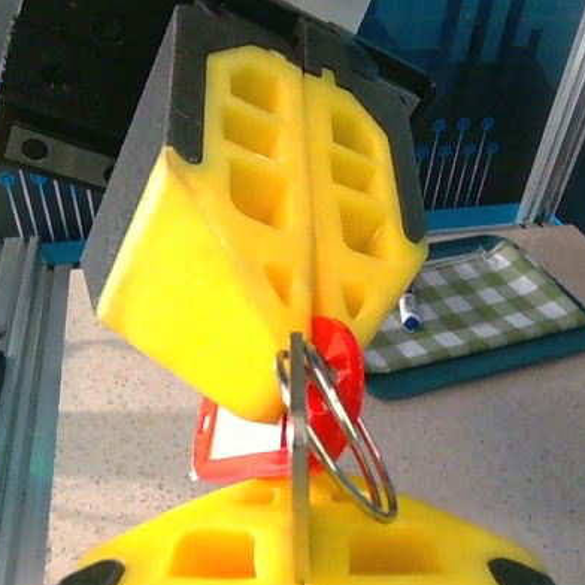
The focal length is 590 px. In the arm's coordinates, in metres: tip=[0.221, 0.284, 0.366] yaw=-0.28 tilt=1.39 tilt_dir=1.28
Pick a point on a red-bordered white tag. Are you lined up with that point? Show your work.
Red-bordered white tag: at (241, 455)
Where the gripper would land if it went straight down: (303, 496)
Gap right in the image ≈ -0.011 m
Gap up in the image ≈ 0.005 m
Image right, in the arm's axes = (cos(yaw), sin(yaw)) = (cos(-0.28), sin(-0.28)) = (0.961, -0.276)
Image up, in the arm's axes = (-sin(yaw), cos(yaw)) = (0.276, 0.961)
Move = gap right * image right + gap up * image up = -0.011 * (0.961, -0.276) + 0.005 * (0.276, 0.961) = (-0.009, 0.008) m
Goal = tip + move = (0.221, 0.284) + (-0.009, 0.008) = (0.212, 0.292) m
Distance to move = sqrt((-0.009)^2 + 0.008^2) = 0.012 m
Lined up (within 0.02 m)? 0.012 < 0.02, so yes
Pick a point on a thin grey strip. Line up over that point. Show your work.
Thin grey strip: at (296, 460)
Where the gripper would land if it went straight down: (303, 496)
Gap right in the image ≈ -0.003 m
Gap up in the image ≈ -0.010 m, ignoring height (the point only appears above the landing spot because of the viewpoint)
Image right, in the arm's axes = (cos(yaw), sin(yaw)) = (cos(-0.28), sin(-0.28)) = (0.961, -0.276)
Image up, in the arm's axes = (-sin(yaw), cos(yaw)) = (0.276, 0.961)
Move = gap right * image right + gap up * image up = -0.003 * (0.961, -0.276) + (-0.010) * (0.276, 0.961) = (-0.006, -0.009) m
Goal = tip + move = (0.221, 0.284) + (-0.006, -0.009) = (0.215, 0.275) m
Distance to move = sqrt((-0.006)^2 + (-0.009)^2) = 0.011 m
Lined up to begin with (within 0.02 m)? 0.011 < 0.02, so yes
